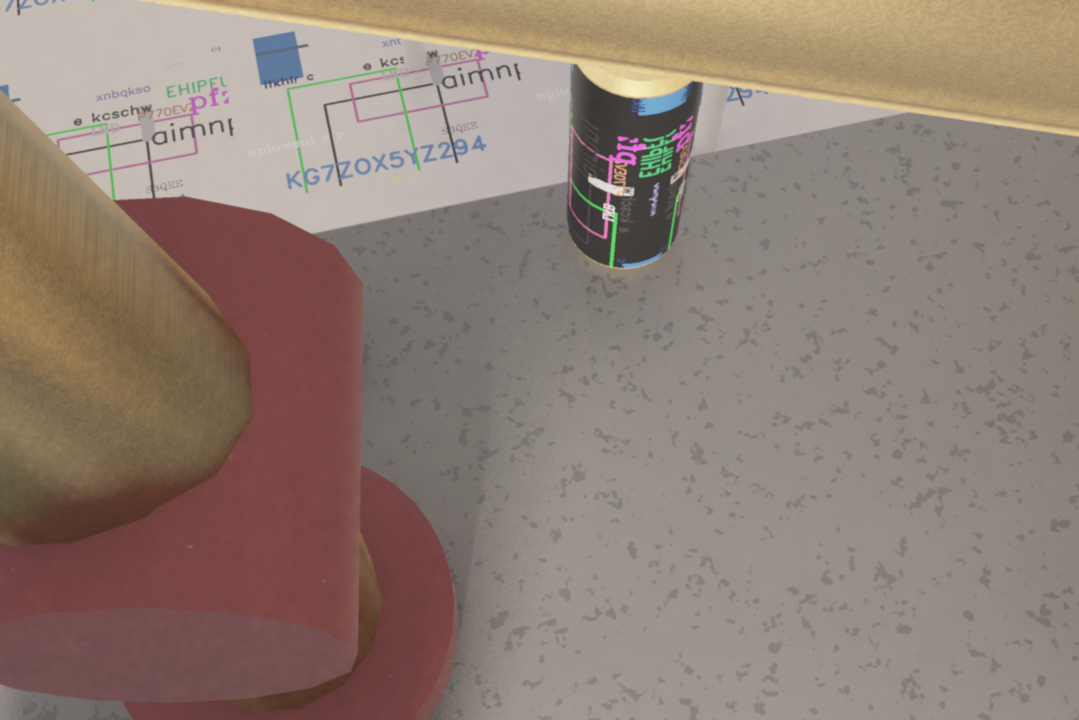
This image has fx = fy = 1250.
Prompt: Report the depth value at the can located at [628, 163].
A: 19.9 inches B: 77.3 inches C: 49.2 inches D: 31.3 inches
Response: A

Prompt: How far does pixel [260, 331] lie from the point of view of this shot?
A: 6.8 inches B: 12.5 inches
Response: B

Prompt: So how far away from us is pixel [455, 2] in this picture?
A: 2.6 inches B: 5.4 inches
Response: B

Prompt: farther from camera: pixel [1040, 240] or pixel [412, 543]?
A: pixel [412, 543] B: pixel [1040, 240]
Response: B

